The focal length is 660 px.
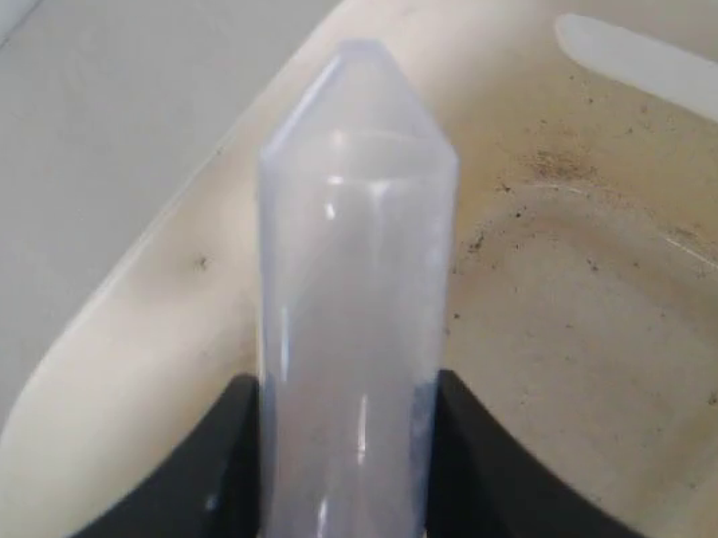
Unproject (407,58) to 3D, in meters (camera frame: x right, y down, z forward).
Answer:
(0.018, -0.078, 0.242)

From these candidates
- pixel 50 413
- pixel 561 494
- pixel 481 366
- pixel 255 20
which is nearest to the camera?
pixel 561 494

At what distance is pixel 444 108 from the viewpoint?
0.267 m

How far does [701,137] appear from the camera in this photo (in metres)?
0.221

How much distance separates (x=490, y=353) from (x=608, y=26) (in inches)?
5.82

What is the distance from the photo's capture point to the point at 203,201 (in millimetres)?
227

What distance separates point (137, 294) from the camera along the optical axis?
0.230 meters

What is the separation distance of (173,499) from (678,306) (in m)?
0.249

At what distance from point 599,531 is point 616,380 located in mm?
219

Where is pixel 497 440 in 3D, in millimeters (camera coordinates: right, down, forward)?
(18, 23, 90)

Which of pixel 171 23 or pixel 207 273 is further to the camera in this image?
pixel 171 23

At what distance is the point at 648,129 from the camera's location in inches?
9.39

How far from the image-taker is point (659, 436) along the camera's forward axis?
262 millimetres

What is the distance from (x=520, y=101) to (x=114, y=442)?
0.675ft

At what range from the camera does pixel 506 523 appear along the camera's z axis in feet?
0.237

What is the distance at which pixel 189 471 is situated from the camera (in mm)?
82

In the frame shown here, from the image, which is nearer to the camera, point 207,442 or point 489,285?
point 207,442

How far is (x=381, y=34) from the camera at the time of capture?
23.1 cm

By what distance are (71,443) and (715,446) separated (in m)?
0.232

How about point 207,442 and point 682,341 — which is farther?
point 682,341

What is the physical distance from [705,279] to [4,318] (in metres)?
0.434

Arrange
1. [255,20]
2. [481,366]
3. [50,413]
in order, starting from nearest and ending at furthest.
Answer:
[50,413] < [481,366] < [255,20]

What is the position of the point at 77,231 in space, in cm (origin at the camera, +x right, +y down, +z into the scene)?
(-19.9, -2.7, 46.3)
